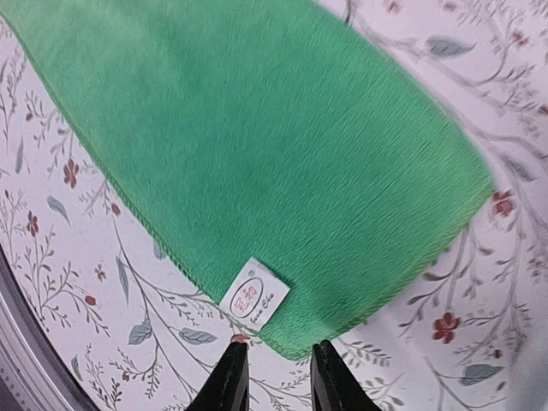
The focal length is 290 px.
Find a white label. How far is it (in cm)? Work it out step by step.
Location: (255, 294)
Endpoints: (234, 281), (275, 310)
Size in the image = sqrt((275 - 234)^2 + (310 - 281)^2) = 50 px
Actual size: about 2.4 cm
Depth = focal length * actual size / size in the image = 290 * 2.4 / 50 = 13.9 cm
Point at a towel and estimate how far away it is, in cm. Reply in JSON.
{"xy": [250, 128], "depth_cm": 13.8}
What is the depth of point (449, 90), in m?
0.127
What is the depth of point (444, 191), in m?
0.124
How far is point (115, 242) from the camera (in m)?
0.159
